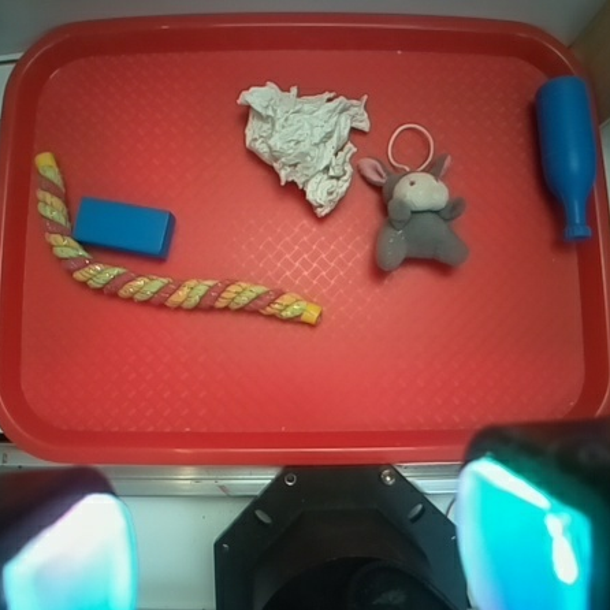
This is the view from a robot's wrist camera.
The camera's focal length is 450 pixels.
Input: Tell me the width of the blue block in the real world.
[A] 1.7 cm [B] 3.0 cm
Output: B
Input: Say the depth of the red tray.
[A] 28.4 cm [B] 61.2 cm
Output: A
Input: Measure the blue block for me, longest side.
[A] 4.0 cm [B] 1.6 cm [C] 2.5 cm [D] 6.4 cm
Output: D
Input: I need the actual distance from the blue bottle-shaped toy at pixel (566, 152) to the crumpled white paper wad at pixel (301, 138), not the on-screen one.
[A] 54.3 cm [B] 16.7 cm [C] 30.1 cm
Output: B
